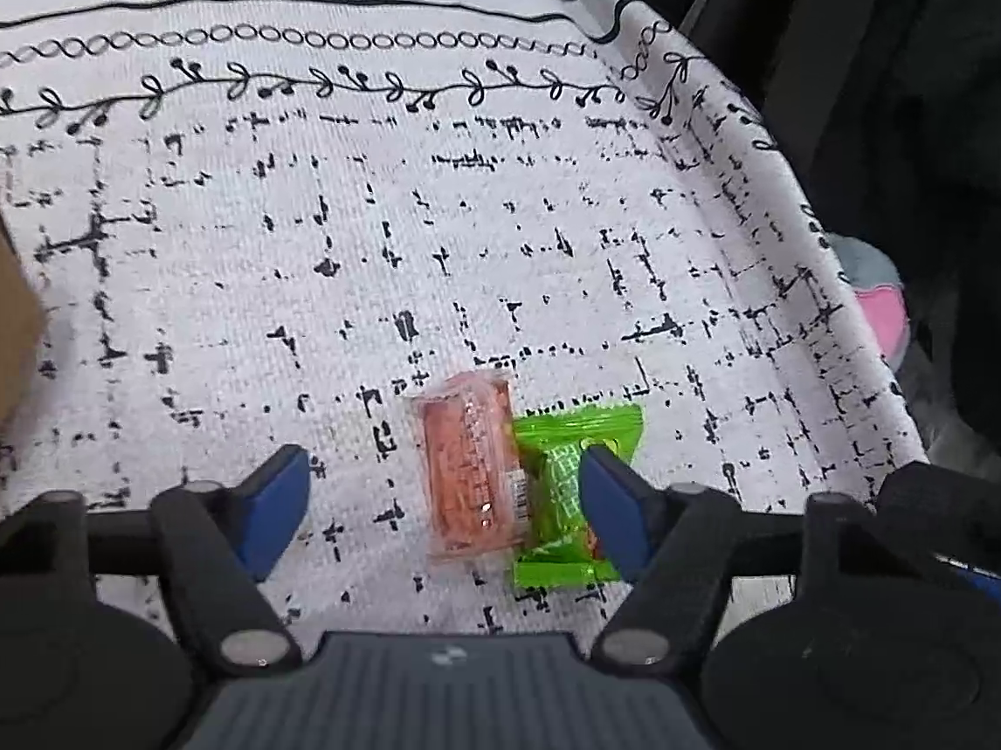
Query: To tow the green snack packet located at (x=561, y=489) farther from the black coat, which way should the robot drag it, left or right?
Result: left
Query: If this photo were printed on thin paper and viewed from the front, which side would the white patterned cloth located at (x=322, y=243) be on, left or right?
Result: left
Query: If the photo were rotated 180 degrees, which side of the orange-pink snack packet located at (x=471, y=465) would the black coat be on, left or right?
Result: left
